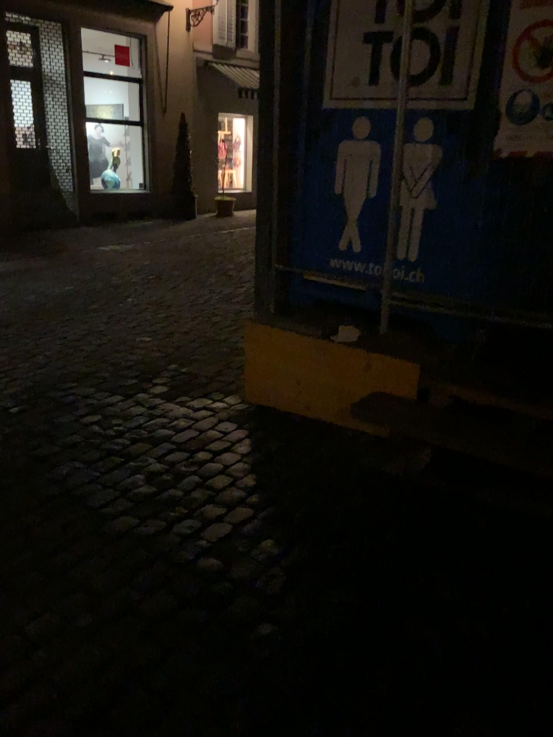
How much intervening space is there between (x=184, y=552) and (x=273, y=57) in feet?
8.05

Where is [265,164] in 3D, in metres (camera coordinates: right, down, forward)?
(-0.06, -1.10, 3.42)

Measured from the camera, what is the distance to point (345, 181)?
301 centimetres

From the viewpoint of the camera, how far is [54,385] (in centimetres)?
400

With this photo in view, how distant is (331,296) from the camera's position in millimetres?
3443

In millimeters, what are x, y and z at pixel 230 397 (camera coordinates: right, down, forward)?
(-272, 223, 3688)

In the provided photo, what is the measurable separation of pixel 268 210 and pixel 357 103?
2.79 feet

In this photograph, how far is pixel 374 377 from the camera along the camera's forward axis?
118 inches

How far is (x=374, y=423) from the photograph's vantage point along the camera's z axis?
2756 mm

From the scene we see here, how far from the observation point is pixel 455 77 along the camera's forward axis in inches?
101

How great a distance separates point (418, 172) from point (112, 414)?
6.91 ft

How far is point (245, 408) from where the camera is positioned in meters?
3.51

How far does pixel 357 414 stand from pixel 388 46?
1.66 metres

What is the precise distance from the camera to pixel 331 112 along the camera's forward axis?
2977 mm

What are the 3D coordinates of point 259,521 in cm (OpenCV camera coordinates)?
(-6, 64, 244)

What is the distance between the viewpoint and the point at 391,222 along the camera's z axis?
9.63ft

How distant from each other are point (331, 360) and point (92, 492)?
1325 mm
